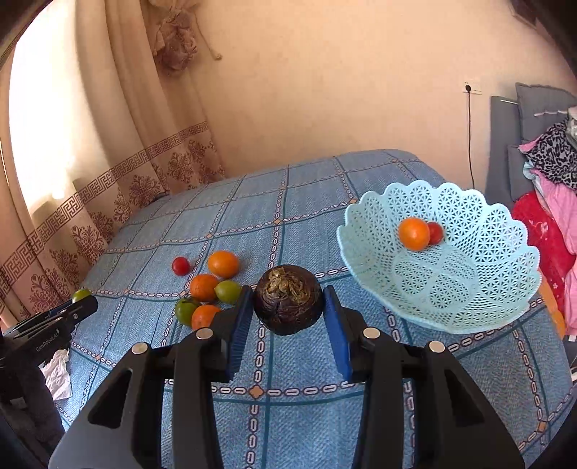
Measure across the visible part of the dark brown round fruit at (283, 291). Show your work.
Physical span ~ 3.7 cm
Opposite edges: (273, 267), (301, 330)
Apparent span = sqrt((301 - 273)**2 + (330 - 267)**2) = 69 px
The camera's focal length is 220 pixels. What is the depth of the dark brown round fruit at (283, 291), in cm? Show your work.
Depth = focal length * physical span / apparent span = 220 * 3.7 / 69 = 11.8 cm
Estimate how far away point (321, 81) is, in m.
0.89
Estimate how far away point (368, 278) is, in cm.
17.4
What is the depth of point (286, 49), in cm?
79.8
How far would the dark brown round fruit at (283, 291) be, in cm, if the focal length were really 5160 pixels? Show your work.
Depth = focal length * physical span / apparent span = 5160 * 3.7 / 69 = 276.7 cm
